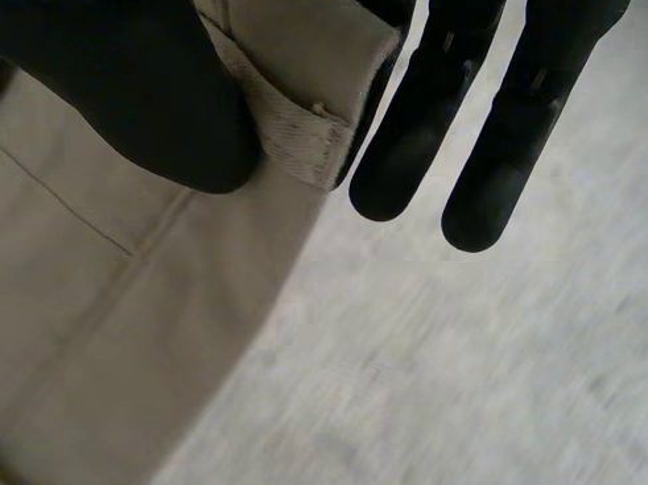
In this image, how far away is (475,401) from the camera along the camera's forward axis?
1.899ft

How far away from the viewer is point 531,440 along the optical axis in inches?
22.47

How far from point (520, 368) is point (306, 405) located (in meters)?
0.26

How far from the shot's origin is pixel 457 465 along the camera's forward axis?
0.54 metres

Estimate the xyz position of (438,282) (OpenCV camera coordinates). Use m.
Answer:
(0.141, 0.049, 0.642)

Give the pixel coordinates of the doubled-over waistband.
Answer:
(292, 70)

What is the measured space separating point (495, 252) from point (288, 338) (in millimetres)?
303

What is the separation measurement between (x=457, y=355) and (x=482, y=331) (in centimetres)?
4.7

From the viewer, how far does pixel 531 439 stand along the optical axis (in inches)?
22.50

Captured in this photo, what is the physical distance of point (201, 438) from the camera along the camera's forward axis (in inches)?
19.69

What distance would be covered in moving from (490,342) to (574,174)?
327mm

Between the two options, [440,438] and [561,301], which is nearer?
[440,438]

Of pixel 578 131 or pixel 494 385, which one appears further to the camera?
pixel 578 131

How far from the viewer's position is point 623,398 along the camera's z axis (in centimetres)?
61.8

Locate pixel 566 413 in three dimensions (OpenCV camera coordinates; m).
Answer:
(0.276, 0.194, 0.595)

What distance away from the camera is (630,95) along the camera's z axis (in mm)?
891

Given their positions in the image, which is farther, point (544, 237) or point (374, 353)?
point (544, 237)

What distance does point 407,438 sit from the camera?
543 mm
